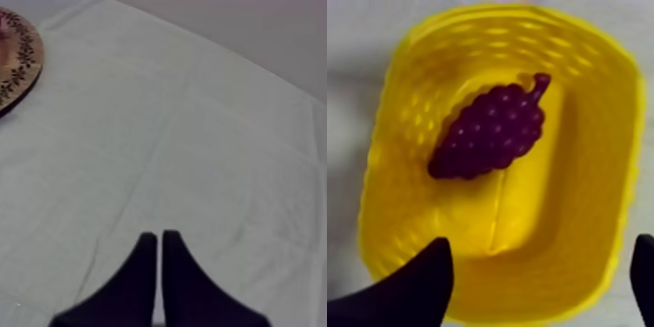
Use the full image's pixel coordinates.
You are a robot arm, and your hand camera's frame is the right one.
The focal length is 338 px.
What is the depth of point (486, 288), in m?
0.269
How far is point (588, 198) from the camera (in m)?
0.291
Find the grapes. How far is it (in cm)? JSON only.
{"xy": [490, 130], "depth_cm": 27.7}
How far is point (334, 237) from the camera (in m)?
0.317
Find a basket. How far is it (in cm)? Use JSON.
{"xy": [613, 130], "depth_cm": 26.3}
